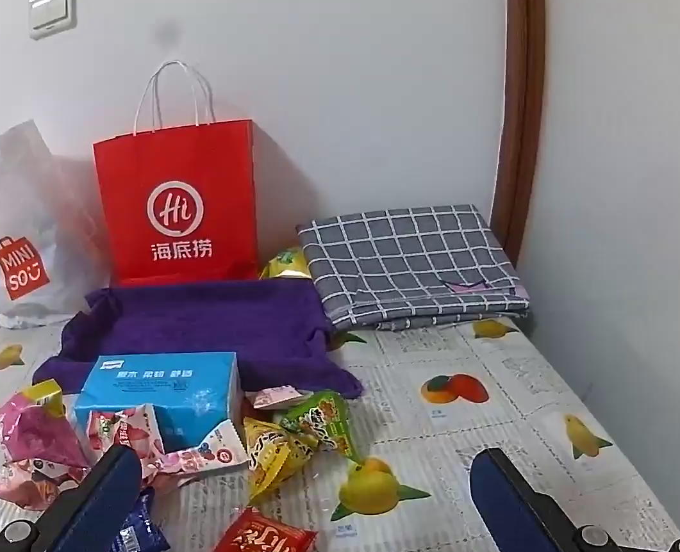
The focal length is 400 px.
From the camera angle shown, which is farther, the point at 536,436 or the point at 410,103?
the point at 410,103

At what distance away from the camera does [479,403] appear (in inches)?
15.82

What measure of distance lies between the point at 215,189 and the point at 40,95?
386 mm

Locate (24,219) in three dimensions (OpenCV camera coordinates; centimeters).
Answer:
(-44.7, -10.3, 43.2)

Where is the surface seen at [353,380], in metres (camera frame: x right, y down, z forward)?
(0.015, 0.113, 0.421)

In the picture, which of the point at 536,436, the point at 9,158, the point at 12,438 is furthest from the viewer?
the point at 9,158

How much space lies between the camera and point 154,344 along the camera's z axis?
476 mm

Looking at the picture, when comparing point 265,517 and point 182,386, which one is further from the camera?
point 182,386

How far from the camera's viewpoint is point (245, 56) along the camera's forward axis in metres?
0.547

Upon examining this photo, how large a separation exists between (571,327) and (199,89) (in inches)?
28.49

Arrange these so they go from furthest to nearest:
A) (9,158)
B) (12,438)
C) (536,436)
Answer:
(9,158) > (536,436) > (12,438)

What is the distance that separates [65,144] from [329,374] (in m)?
0.582

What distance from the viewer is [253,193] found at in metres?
0.550

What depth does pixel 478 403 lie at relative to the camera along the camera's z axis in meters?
0.402

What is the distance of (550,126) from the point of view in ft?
1.955

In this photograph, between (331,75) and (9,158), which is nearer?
(9,158)

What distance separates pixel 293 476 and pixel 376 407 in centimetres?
12.2

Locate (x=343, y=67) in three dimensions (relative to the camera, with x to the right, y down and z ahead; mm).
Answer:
(13, -345, 586)

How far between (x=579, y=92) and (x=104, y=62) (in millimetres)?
757

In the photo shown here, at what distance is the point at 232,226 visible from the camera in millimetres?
556

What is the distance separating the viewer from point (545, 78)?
0.576m

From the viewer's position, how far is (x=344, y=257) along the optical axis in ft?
2.012

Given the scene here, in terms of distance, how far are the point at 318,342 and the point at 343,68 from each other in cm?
44.5
